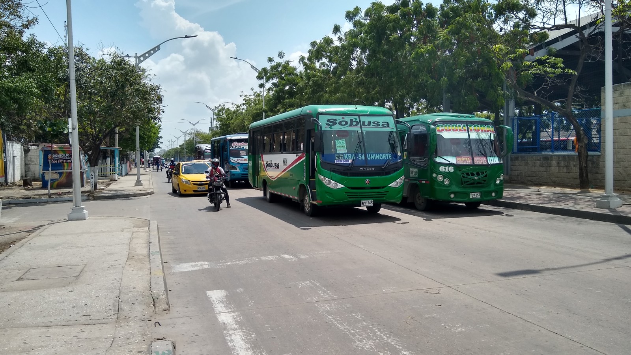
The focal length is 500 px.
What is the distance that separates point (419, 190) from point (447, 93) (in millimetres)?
7445

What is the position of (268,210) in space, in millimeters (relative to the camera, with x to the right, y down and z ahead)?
(-1467, 1013, 15453)

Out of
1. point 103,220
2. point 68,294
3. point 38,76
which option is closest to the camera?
point 68,294

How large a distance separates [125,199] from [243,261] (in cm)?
1393

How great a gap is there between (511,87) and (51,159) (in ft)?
63.9

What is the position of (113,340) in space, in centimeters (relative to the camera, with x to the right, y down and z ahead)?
(-183, 148, 450)

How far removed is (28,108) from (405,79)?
46.8ft

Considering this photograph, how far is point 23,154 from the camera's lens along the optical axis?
33250 mm

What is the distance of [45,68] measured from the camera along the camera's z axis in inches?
685

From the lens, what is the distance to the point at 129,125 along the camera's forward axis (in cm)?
2230

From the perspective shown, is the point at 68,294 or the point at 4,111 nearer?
the point at 68,294

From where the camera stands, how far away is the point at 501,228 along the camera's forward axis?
11078mm

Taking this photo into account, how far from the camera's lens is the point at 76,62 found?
2080 centimetres

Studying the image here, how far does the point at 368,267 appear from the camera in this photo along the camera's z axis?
24.6ft

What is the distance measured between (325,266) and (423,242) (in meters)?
2.61

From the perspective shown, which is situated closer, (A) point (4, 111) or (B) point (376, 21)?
(A) point (4, 111)

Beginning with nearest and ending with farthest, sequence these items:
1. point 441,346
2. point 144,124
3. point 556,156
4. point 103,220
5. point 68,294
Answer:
point 441,346, point 68,294, point 103,220, point 556,156, point 144,124

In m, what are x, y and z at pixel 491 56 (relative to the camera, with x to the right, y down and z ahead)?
(6.47, -4.44, 18.19)

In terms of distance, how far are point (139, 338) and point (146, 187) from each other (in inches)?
937

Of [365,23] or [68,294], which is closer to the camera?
[68,294]

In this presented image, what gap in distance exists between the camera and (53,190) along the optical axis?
2453 centimetres

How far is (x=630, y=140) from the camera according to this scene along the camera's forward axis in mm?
16219

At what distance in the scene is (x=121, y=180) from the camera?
122 ft
